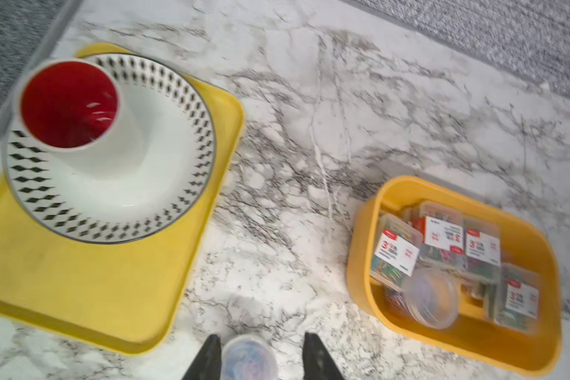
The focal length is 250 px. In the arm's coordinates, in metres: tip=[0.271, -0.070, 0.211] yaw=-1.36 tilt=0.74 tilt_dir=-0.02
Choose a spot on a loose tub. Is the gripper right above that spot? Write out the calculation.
Loose tub: at (248, 373)
Going straight down, the gripper lands at: (224, 297)
Gap right in the image ≈ 0.019 m
Gap up in the image ≈ -0.058 m
Image right, in the arm's axes = (cos(yaw), sin(yaw)) = (cos(-1.36), sin(-1.36)) = (0.209, -0.978)
Image up, in the arm's axes = (-sin(yaw), cos(yaw)) = (0.978, 0.209)
Move = gap right × image right + gap up × image up = 0.019 × (0.209, -0.978) + (-0.058) × (0.978, 0.209) = (-0.053, -0.031) m
New position = tip + move = (0.271, -0.070) + (-0.053, -0.031) = (0.218, -0.101) m
Distance to move = √((-0.053)² + (-0.031)²) = 0.061 m
Lined up (within 0.02 m)? 0.061 ≥ 0.02, so no
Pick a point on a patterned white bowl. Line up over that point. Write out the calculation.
Patterned white bowl: at (144, 176)
Going straight down, the gripper lands at: (224, 297)
Gap right in the image ≈ -0.095 m
Gap up in the image ≈ 0.126 m
Image right, in the arm's axes = (cos(yaw), sin(yaw)) = (cos(-1.36), sin(-1.36)) = (0.209, -0.978)
Image up, in the arm's axes = (-sin(yaw), cos(yaw)) = (0.978, 0.209)
Move = gap right × image right + gap up × image up = -0.095 × (0.209, -0.978) + 0.126 × (0.978, 0.209) = (0.103, 0.119) m
New position = tip + move = (0.271, -0.070) + (0.103, 0.119) = (0.374, 0.049) m
Distance to move = √(0.103² + 0.119²) = 0.157 m
Lined up already (within 0.02 m)? 0.157 ≥ 0.02, so no
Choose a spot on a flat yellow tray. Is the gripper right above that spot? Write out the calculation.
Flat yellow tray: at (66, 285)
Going straight down, the gripper lands at: (224, 297)
Gap right in the image ≈ -0.163 m
Gap up in the image ≈ 0.014 m
Image right, in the arm's axes = (cos(yaw), sin(yaw)) = (cos(-1.36), sin(-1.36)) = (0.209, -0.978)
Image up, in the arm's axes = (-sin(yaw), cos(yaw)) = (0.978, 0.209)
Move = gap right × image right + gap up × image up = -0.163 × (0.209, -0.978) + 0.014 × (0.978, 0.209) = (-0.020, 0.162) m
New position = tip + move = (0.271, -0.070) + (-0.020, 0.162) = (0.251, 0.092) m
Distance to move = √((-0.020)² + 0.162²) = 0.163 m
Lined up (within 0.02 m)? 0.163 ≥ 0.02, so no
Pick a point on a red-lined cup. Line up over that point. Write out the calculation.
Red-lined cup: at (68, 104)
Going straight down, the gripper lands at: (224, 297)
Gap right in the image ≈ -0.158 m
Gap up in the image ≈ 0.173 m
Image right, in the arm's axes = (cos(yaw), sin(yaw)) = (cos(-1.36), sin(-1.36)) = (0.209, -0.978)
Image up, in the arm's axes = (-sin(yaw), cos(yaw)) = (0.978, 0.209)
Move = gap right × image right + gap up × image up = -0.158 × (0.209, -0.978) + 0.173 × (0.978, 0.209) = (0.136, 0.191) m
New position = tip + move = (0.271, -0.070) + (0.136, 0.191) = (0.407, 0.121) m
Distance to move = √(0.136² + 0.191²) = 0.234 m
Lined up already (within 0.02 m)? 0.234 ≥ 0.02, so no
